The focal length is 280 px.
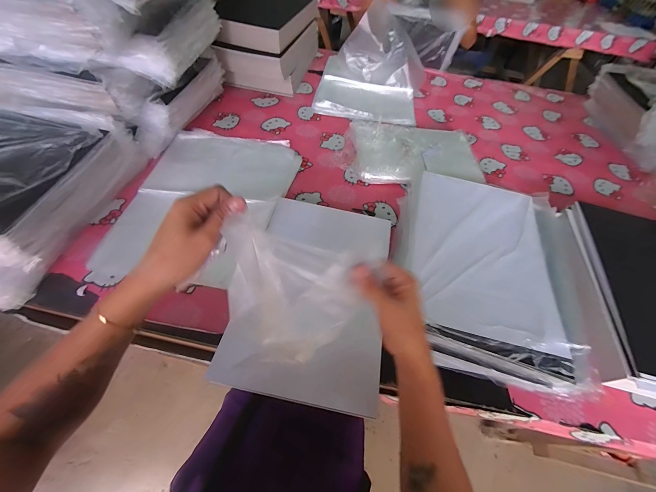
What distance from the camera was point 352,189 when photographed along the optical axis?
0.712 m

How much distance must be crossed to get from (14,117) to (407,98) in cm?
103.2

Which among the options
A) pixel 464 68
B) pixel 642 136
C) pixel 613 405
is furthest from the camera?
pixel 464 68

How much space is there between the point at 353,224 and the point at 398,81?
2.294 feet

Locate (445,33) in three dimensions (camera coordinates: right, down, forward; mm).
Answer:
(439, -794, 1055)

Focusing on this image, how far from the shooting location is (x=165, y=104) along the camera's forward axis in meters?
0.640

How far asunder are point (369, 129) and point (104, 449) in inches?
58.58

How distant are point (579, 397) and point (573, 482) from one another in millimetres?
1180

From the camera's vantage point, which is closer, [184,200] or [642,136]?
[184,200]

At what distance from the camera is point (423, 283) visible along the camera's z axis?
509mm

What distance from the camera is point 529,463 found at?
45.48 inches

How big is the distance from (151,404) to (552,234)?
58.80 inches

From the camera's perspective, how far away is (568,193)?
30.76 inches

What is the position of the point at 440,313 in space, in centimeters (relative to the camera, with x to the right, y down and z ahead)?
(18.9, 11.3, 47.5)

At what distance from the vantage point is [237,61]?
904mm

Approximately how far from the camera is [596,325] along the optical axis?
1.583ft

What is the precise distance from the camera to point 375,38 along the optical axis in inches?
37.67

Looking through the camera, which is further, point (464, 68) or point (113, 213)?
point (464, 68)

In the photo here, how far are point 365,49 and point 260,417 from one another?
1146 mm

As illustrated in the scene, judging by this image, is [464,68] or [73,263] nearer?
[73,263]

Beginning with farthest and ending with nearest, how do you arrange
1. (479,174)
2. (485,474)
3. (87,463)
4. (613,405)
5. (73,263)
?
1. (485,474)
2. (87,463)
3. (479,174)
4. (73,263)
5. (613,405)

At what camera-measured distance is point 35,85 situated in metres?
0.597

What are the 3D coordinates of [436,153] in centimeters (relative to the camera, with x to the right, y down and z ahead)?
(29.5, -25.3, 76.9)
